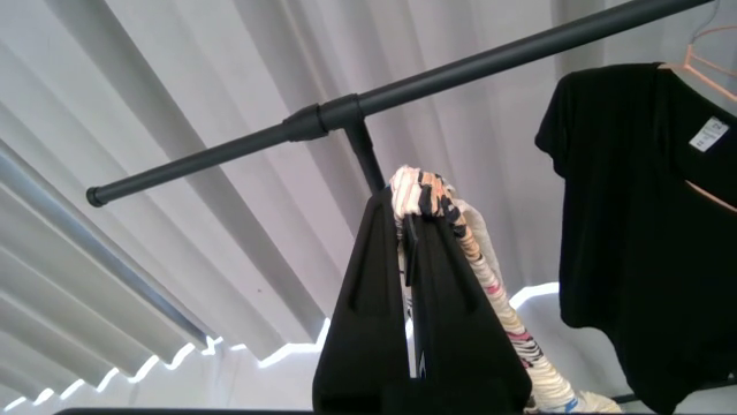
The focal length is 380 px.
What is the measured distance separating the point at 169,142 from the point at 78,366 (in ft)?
4.515

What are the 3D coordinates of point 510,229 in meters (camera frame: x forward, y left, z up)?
(1.219, -0.479, -0.068)

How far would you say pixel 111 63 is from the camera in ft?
2.578

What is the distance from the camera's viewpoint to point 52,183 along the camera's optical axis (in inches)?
39.83

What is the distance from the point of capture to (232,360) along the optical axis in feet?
5.133

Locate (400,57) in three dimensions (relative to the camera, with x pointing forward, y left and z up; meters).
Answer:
(0.811, -0.078, 0.331)

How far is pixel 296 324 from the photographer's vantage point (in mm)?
1407

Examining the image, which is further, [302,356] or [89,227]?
[302,356]

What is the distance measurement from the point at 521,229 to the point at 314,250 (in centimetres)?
67.4

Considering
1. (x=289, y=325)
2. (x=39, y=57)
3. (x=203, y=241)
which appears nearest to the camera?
(x=39, y=57)

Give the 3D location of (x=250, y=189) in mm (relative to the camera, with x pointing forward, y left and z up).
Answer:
(1011, 307, 52)

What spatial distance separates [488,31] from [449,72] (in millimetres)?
470

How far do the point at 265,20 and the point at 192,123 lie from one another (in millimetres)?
291

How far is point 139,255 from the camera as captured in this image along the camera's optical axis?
118.8cm

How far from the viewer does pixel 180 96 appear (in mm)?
816

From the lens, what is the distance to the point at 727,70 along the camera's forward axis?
0.855 m

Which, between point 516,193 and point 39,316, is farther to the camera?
point 39,316

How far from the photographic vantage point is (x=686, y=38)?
81.5 centimetres

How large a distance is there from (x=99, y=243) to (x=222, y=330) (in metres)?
0.528

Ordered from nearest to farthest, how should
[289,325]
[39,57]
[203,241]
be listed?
[39,57] < [203,241] < [289,325]

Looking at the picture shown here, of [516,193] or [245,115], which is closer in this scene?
[245,115]

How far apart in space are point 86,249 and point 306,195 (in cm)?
81.3

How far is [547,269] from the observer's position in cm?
133.7
